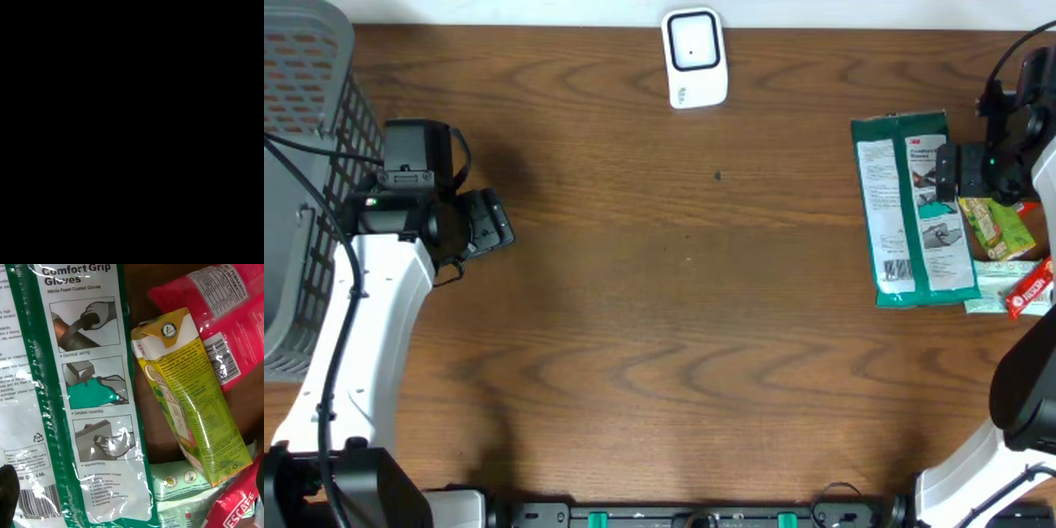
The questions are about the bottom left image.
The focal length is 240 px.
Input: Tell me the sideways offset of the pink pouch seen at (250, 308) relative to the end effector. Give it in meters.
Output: I'd say 0.094 meters to the right.
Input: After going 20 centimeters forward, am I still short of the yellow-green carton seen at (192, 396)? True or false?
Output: false
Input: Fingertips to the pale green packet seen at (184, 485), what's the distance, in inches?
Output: That's about 5.5 inches.
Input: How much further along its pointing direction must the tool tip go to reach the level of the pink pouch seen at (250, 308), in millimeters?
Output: Estimated 128 millimeters.
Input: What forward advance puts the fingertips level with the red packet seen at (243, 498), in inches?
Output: 3.5 inches along the approach axis.
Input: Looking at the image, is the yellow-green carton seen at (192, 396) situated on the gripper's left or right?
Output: Right!
